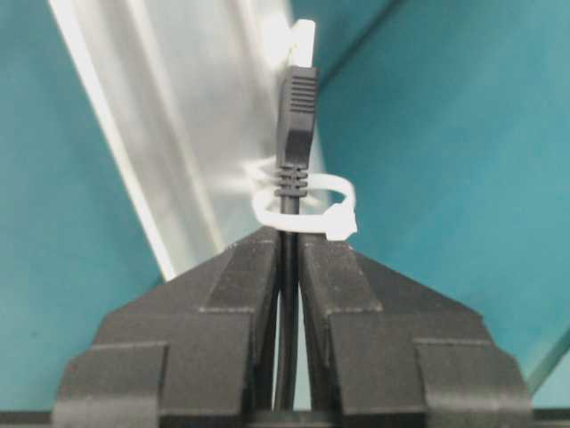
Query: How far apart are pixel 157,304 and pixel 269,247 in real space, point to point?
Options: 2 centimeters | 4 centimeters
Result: 4 centimeters
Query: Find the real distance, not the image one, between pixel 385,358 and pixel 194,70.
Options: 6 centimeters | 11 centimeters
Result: 11 centimeters
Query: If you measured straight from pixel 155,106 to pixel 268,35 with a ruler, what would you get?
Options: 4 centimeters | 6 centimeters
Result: 4 centimeters
